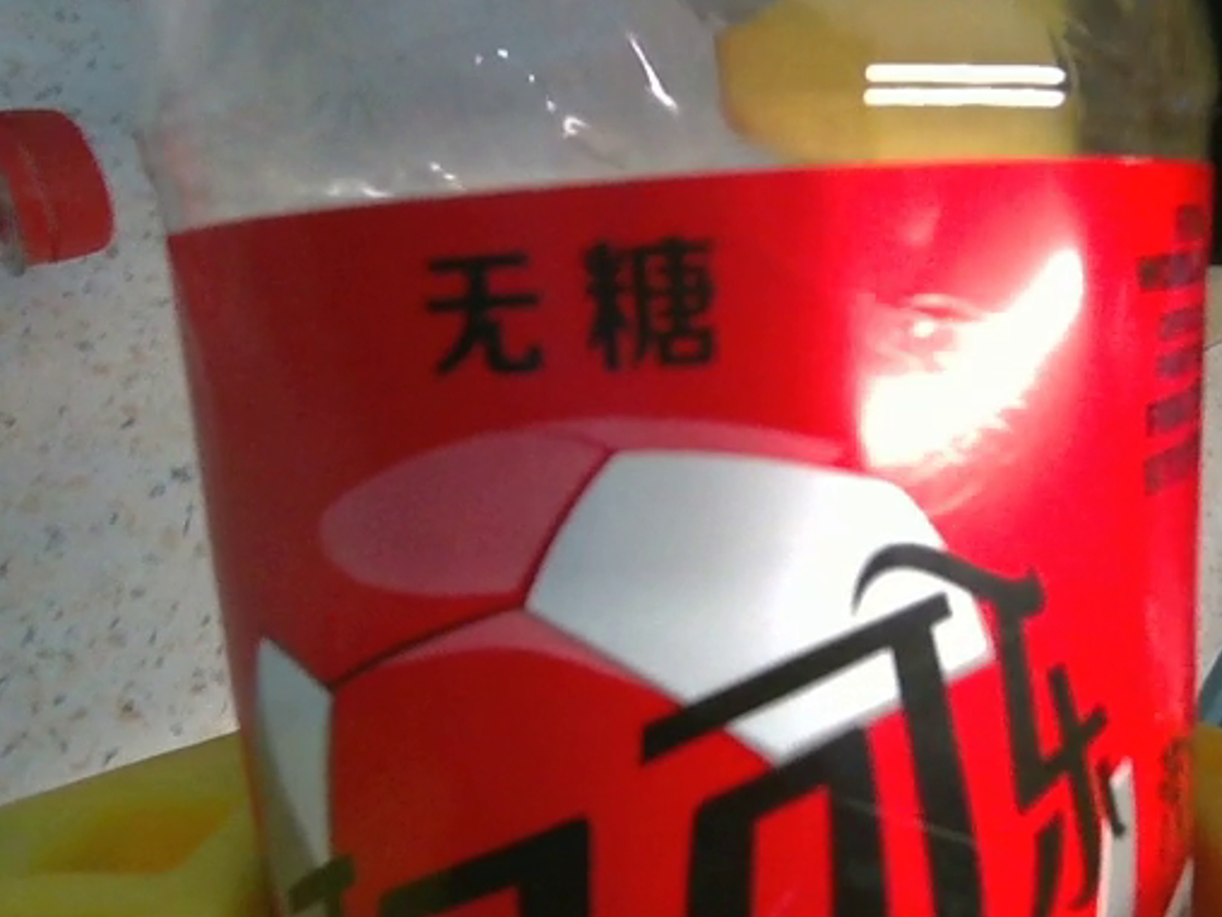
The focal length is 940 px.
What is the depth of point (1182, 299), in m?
0.06
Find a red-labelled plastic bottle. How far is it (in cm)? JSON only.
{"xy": [689, 229], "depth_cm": 4.8}
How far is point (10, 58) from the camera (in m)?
0.22
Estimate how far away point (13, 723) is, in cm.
17.8
